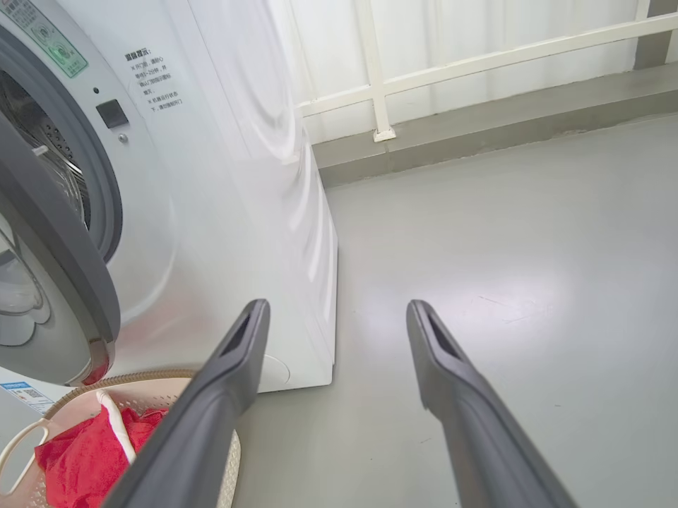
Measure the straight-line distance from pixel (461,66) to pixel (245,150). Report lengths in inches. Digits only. 38.3
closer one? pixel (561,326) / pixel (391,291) pixel (561,326)
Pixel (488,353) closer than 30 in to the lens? Yes.
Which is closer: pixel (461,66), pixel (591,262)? pixel (591,262)
